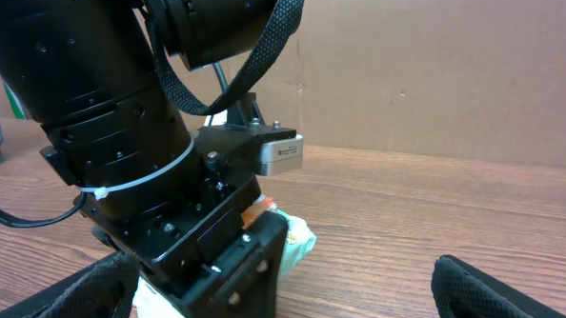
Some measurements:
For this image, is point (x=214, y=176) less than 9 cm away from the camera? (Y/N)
N.
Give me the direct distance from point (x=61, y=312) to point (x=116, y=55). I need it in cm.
9.6
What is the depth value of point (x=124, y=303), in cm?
9.0
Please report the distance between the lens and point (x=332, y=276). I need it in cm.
33.0
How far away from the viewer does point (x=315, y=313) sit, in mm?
290
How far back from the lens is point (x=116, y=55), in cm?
12.4
